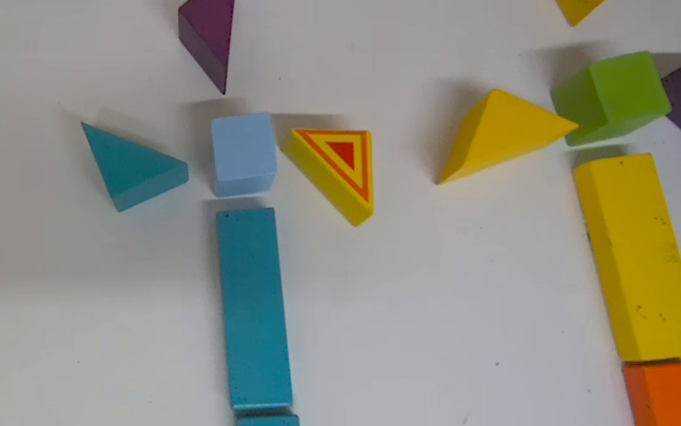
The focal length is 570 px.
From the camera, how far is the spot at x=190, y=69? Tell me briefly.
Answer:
Roughly 30.6cm.
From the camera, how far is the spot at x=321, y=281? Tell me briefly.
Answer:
Roughly 29.8cm.
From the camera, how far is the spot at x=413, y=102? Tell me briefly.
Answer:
Roughly 33.2cm.
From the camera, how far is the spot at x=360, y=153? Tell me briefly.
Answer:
Roughly 28.8cm.
